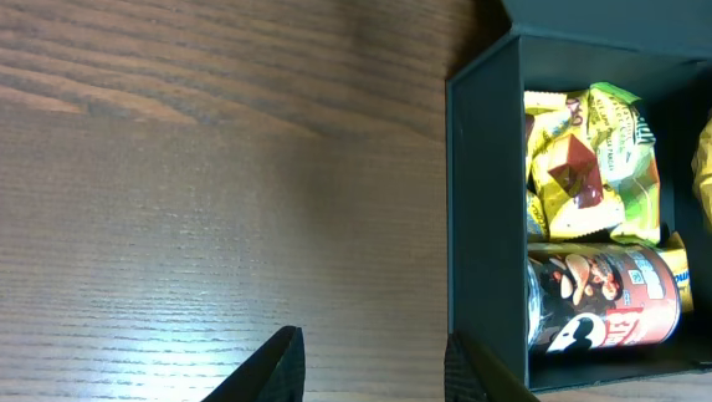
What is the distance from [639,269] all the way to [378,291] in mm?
155

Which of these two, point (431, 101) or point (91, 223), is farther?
point (431, 101)

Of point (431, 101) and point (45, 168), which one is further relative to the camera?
point (431, 101)

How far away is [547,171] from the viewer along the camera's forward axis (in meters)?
0.259

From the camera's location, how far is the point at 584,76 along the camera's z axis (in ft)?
0.824

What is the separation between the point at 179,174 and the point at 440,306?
0.605 ft

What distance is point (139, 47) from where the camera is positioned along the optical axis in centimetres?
23.9

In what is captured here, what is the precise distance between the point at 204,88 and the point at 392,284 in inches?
6.61

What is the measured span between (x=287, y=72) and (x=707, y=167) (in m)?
0.258

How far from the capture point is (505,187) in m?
0.211

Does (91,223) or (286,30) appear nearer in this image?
(91,223)

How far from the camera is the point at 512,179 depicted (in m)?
0.205

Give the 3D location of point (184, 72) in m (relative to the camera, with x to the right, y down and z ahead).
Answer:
(-0.102, -0.076, 0.244)

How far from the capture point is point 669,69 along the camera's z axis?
0.785ft

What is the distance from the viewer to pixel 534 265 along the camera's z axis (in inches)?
8.42

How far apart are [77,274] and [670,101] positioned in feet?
1.365

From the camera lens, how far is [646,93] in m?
0.282

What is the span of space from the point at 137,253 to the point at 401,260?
0.158 metres

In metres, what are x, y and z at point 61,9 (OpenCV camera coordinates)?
(-0.165, -0.107, 0.232)

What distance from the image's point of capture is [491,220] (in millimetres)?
223

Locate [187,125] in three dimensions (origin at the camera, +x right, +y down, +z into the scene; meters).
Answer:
(-0.100, -0.045, 0.243)
